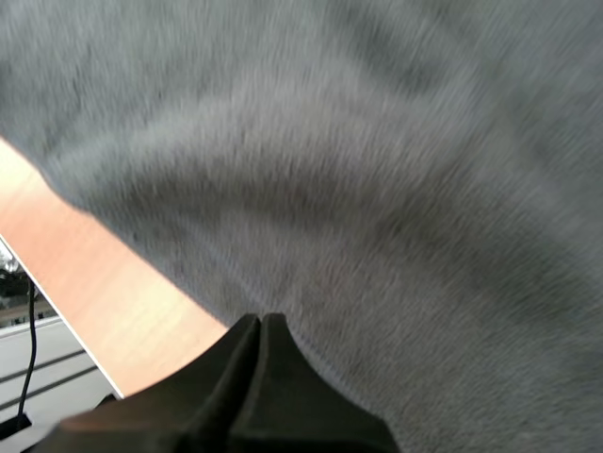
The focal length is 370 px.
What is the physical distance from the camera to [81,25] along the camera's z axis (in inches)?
7.23

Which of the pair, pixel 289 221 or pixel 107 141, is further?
pixel 107 141

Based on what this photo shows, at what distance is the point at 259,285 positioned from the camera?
0.513ft

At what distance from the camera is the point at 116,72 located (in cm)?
17.8

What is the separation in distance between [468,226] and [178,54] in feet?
0.485

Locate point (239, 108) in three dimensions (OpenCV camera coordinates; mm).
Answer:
(-29, -53, 159)

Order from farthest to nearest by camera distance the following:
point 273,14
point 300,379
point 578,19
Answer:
point 273,14 → point 578,19 → point 300,379

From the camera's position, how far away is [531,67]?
0.133 meters

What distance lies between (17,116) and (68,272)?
3.62 inches

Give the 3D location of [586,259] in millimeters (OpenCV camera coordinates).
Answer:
(100, 10, 128)

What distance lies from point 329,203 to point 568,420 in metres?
0.115

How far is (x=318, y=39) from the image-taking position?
152 mm

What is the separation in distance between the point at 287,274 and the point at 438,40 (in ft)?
0.363

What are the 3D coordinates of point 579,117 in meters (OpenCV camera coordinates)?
(0.098, -0.040, 0.129)

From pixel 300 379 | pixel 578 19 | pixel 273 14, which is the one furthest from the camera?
pixel 273 14

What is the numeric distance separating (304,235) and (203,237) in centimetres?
4.8

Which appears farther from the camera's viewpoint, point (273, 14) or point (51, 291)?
point (51, 291)

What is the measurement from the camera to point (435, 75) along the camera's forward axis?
0.464 ft

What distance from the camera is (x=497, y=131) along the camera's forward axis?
5.35 inches

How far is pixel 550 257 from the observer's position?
130 millimetres

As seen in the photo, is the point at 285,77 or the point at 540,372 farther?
the point at 285,77

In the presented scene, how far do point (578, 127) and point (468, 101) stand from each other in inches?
1.52

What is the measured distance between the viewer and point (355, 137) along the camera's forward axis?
145mm
